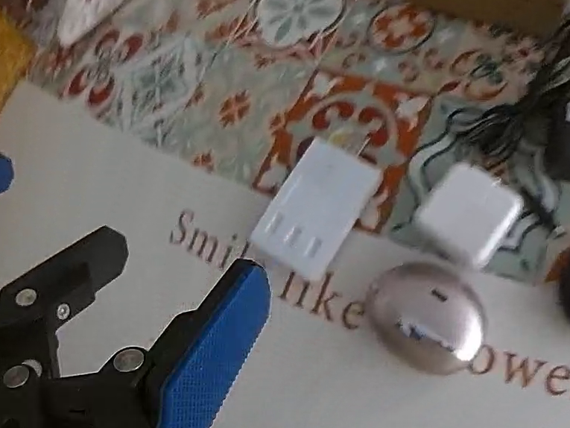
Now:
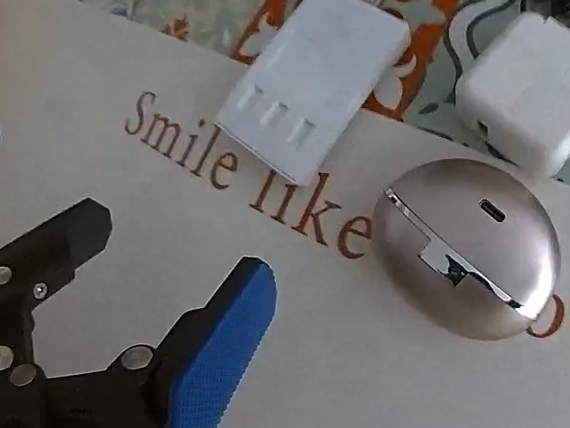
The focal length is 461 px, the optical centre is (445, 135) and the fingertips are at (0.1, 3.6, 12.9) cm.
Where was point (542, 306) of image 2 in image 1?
[475, 354]
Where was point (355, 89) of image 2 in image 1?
[347, 216]
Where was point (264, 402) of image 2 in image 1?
out of view
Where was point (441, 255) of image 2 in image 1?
[408, 324]
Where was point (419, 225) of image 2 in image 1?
[394, 305]
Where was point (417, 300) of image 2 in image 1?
[398, 352]
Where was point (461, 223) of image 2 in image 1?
[420, 303]
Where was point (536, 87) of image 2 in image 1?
[464, 215]
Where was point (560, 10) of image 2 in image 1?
[485, 152]
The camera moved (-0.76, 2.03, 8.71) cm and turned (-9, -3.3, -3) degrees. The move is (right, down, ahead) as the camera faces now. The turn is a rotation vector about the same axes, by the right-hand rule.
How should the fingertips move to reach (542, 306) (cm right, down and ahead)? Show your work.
Same point in image 1: (475, 354)
Lens distortion: too large to triangulate
Estimated depth ~ 13.2 cm
Right of the camera ~ 3.0 cm
Down from the camera ~ 5.2 cm
Offset = (right, down, depth) - fingertips = (3.0, 5.2, 13.2) - (0.1, 3.6, 12.9) = (2.9, 1.6, 0.3) cm
Between the fingers? maybe
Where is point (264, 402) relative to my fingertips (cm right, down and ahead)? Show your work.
Same point in image 1: out of view, so can't triangulate
Estimated depth ~ 14.6 cm
Right of the camera ~ -7.0 cm
Down from the camera ~ 10.3 cm
Offset = (right, down, depth) - fingertips = (-7.0, 10.3, 14.6) - (0.1, 3.6, 12.9) = (-7.1, 6.7, 1.7) cm
Between the fingers? no
